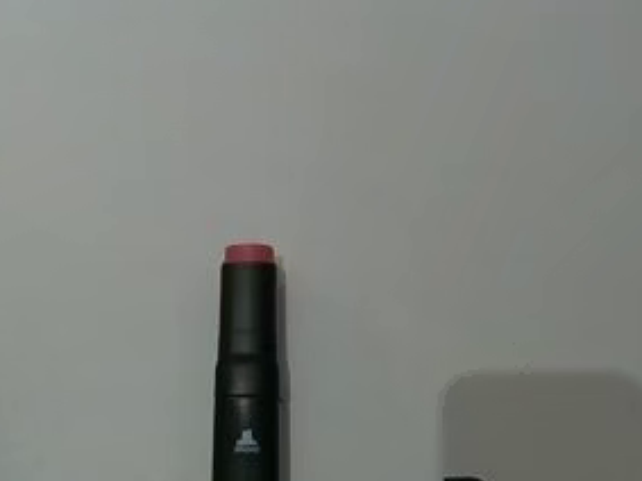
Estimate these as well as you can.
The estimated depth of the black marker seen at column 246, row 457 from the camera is 19.0 centimeters.
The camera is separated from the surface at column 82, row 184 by 23.2 centimeters.
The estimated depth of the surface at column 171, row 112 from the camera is 23.9 centimeters.
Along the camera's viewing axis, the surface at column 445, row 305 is 22.2 centimeters out.
